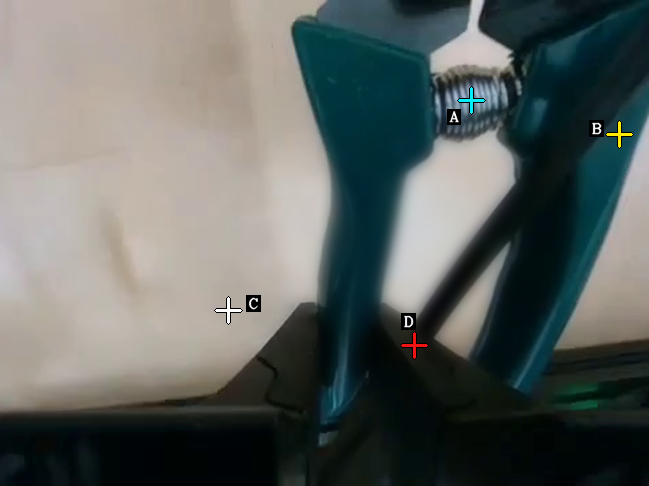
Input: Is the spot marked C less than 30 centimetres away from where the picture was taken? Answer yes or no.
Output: Yes
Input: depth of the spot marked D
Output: 8.1 centimetres
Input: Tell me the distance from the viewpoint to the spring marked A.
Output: 6.9 centimetres
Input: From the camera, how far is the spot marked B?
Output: 7.3 centimetres
